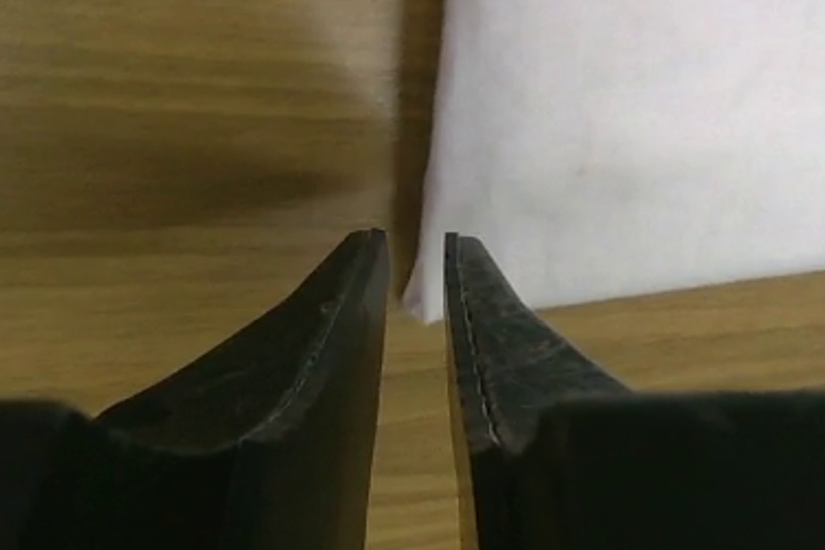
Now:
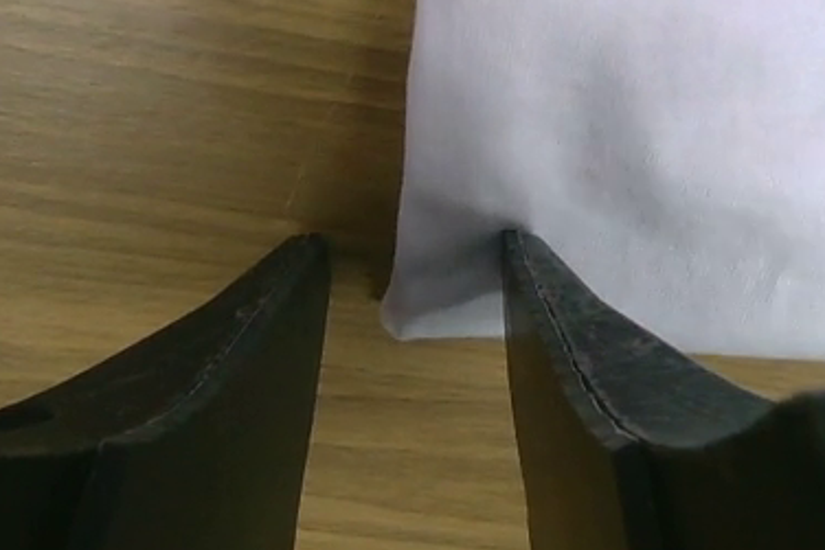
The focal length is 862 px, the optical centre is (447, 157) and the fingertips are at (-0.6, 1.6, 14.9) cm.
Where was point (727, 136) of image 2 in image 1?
[679, 110]
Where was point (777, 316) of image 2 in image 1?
[720, 248]
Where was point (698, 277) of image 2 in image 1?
[664, 227]
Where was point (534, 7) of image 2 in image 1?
[542, 30]
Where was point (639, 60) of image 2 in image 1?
[617, 59]
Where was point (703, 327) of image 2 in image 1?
[669, 267]
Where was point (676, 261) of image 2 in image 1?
[647, 217]
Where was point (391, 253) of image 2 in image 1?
[415, 249]
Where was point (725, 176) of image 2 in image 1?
[678, 141]
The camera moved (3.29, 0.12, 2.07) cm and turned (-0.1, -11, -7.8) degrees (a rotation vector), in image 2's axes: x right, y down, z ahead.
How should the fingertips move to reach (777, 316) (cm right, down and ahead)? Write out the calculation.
In image 1: (720, 248)
Lens distortion: small
With the camera's turn undone = (720, 248) rotated by (0.1, 11, 7.8) degrees = (899, 305)
Parallax in x = 899 - 777 = 122 px
Pixels from centre = 899 - 447 = 452 px
Depth = (focal length × move right - pixels from centre × move ahead) / parallax = (862 × 3.29 - 452 × 2.07) / 122 = (2835.98 - 935.64) / 122 = 1900.34 / 122 = 15.6 cm
Right of the camera = (x - centre x) × depth / focal length = (777 - 447) × 15.6 / 862 = 6.0 cm
Down from the camera = (y - centre y) × depth / focal length = (316 - 157) × 15.6 / 862 = 2.9 cm
Offset = (right, down, depth) - fingertips = (6.0, 2.9, 15.6) - (-0.6, 1.6, 14.9) = (6.6, 1.3, 0.7) cm
Is that point where the fingertips would close? no
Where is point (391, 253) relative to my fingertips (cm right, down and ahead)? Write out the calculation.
In image 1: (415, 249)
Lens distortion: small
With the camera's turn undone = (415, 249) rotated by (0.1, 11, 7.8) degrees = (569, 254)
Parallax in x = 569 - 391 = 178 px
Pixels from centre = 569 - 447 = 122 px
Depth = (focal length × move right - pixels from centre × move ahead) / parallax = (862 × 3.29 - 122 × 2.07) / 178 = (2835.98 - 252.54) / 178 = 2583.44 / 178 = 14.5 cm
Right of the camera = (x - centre x) × depth / focal length = (391 - 447) × 14.5 / 862 = -0.9 cm
Down from the camera = (y - centre y) × depth / focal length = (253 - 157) × 14.5 / 862 = 1.6 cm
Offset = (right, down, depth) - fingertips = (-0.9, 1.6, 14.5) - (-0.6, 1.6, 14.9) = (-0.3, 0.0, -0.4) cm
Is that point where the fingertips would close? yes
